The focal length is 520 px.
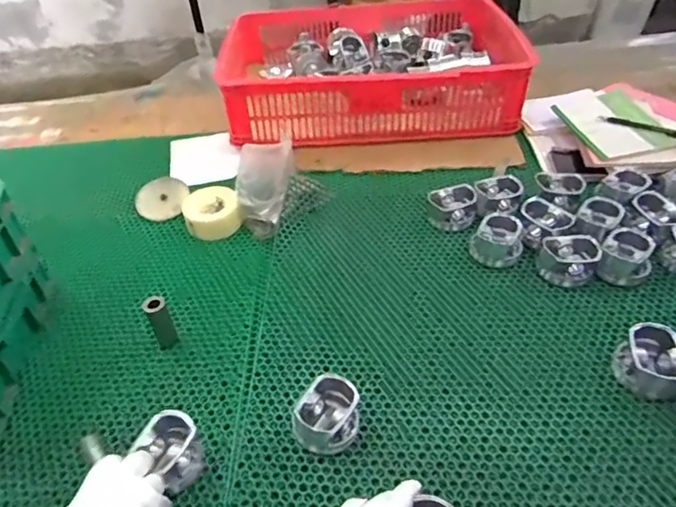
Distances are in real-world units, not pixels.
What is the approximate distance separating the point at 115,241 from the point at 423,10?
35.63 inches

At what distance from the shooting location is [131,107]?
3.863 feet

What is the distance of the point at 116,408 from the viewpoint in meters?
0.636

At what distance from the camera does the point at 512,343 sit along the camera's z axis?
68.3cm

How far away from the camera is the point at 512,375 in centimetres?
65.1

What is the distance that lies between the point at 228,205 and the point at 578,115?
69.8 cm

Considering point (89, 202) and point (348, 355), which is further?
point (89, 202)

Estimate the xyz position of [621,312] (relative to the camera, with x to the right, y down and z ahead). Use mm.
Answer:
(377, 78, 717)

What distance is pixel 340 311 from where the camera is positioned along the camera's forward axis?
0.738 m

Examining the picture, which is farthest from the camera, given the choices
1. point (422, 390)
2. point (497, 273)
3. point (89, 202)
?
point (89, 202)

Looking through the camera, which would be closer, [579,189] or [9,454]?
[9,454]

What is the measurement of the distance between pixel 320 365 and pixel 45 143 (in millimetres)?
897

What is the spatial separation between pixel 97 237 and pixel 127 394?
346 mm

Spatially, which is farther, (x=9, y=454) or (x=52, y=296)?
(x=52, y=296)

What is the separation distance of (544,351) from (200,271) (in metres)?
0.509

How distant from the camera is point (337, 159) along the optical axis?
1.009 m

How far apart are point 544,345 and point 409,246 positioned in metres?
0.251

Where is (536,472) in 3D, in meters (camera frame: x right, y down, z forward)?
(0.210, 0.231, 0.564)

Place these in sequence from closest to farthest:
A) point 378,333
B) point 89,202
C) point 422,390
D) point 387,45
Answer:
point 422,390 < point 378,333 < point 89,202 < point 387,45

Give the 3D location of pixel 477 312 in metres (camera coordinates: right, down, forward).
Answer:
(0.191, 0.081, 0.726)

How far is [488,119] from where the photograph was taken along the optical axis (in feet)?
3.352

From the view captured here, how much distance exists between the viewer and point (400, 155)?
1.040 m

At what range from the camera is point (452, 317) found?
72.3 centimetres
